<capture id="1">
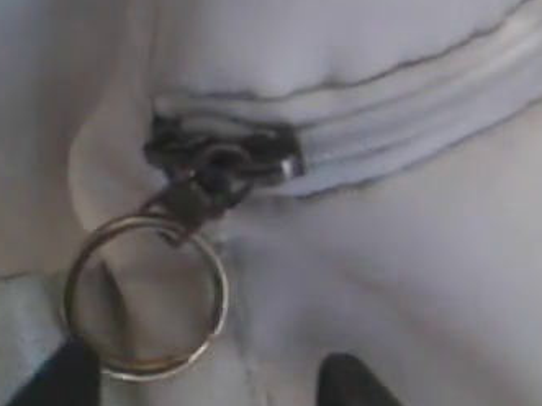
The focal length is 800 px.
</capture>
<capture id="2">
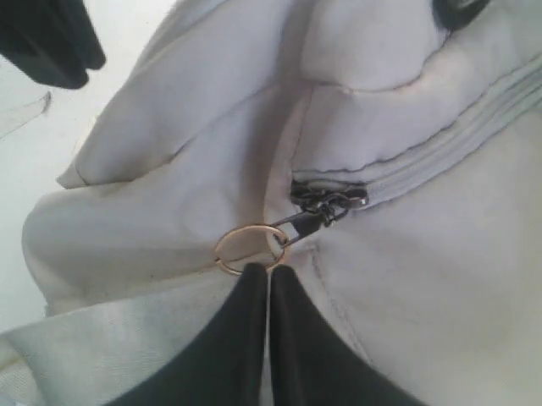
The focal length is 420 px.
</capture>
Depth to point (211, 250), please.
0.179 m
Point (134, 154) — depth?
0.161 m
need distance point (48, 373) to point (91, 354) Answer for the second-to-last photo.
0.012 m
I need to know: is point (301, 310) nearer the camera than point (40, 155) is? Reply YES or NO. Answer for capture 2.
YES
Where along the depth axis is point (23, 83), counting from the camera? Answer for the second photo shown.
0.288 m
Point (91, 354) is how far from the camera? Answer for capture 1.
0.111 m
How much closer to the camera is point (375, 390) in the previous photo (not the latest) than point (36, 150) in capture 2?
0.167 m
